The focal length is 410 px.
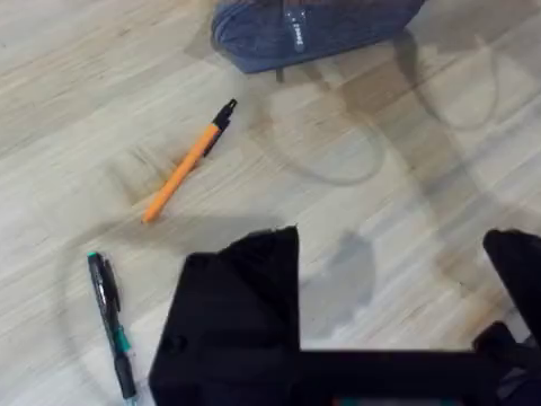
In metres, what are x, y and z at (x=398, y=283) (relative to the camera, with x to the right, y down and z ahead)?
(0.137, 0.086, 0.431)

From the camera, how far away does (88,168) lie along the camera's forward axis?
15.22 inches

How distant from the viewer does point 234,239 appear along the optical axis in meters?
0.404

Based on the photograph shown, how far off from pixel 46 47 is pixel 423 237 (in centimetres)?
41.6

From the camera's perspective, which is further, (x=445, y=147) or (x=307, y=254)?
(x=445, y=147)

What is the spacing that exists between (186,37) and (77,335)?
11.66 inches

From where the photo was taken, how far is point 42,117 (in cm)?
38.4

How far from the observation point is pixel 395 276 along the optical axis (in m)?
0.431

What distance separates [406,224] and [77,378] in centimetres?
34.8

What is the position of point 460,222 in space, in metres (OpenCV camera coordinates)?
(0.217, 0.023, 0.454)

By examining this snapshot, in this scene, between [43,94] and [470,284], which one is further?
[470,284]

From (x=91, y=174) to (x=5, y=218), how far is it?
0.255ft

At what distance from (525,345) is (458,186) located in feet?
0.646

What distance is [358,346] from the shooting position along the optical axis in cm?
41.4

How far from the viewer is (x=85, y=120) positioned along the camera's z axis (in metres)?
0.391

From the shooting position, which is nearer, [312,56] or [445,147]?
[312,56]

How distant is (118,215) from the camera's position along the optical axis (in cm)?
38.6

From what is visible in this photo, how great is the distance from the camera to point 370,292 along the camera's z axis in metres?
0.424

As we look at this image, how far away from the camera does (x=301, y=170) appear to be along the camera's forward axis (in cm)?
42.5

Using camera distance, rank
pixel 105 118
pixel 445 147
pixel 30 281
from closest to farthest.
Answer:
pixel 30 281 → pixel 105 118 → pixel 445 147

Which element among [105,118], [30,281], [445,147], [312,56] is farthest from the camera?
[445,147]

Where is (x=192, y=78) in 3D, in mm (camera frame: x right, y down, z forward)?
(-77, -123, 414)

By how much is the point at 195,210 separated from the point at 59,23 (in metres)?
0.213
